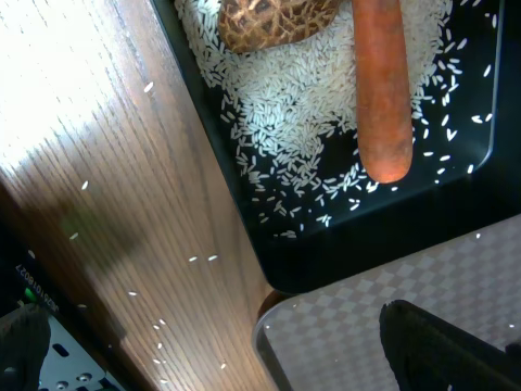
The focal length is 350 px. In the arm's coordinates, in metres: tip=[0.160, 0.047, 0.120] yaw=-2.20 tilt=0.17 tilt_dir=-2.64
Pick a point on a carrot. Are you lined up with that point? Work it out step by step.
Carrot: at (384, 134)
Spot straight below the gripper: (180, 140)
Error right in the picture ≈ 0.109 m
Error up in the picture ≈ 0.011 m
Picture right, in the arm's axes = (cos(yaw), sin(yaw)) = (cos(-2.20), sin(-2.20)) = (-0.589, -0.808)
Picture up, in the arm's axes = (-sin(yaw), cos(yaw)) = (0.808, -0.589)
Move = error right * picture right + error up * picture up = 0.109 * (-0.589, -0.808) + 0.011 * (0.808, -0.589) = (-0.055, -0.095) m
Target = tip + move = (0.160, 0.047) + (-0.055, -0.095) = (0.105, -0.048) m
Length of the move = sqrt((-0.055)^2 + (-0.095)^2) = 0.110 m
Lined up (within 0.02 m)? 0.110 >= 0.02, so no
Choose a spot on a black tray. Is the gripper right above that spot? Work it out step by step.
Black tray: at (409, 218)
Spot straight below the gripper: (180, 140)
Error right in the picture ≈ 0.156 m
Error up in the picture ≈ -0.057 m
Picture right, in the arm's axes = (cos(yaw), sin(yaw)) = (cos(-2.20), sin(-2.20)) = (-0.589, -0.808)
Picture up, in the arm's axes = (-sin(yaw), cos(yaw)) = (0.808, -0.589)
Move = error right * picture right + error up * picture up = 0.156 * (-0.589, -0.808) + (-0.057) * (0.808, -0.589) = (-0.138, -0.092) m
Target = tip + move = (0.160, 0.047) + (-0.138, -0.092) = (0.022, -0.045) m
Length of the move = sqrt((-0.138)^2 + (-0.092)^2) = 0.166 m
Lined up (within 0.02 m)? 0.166 >= 0.02, so no
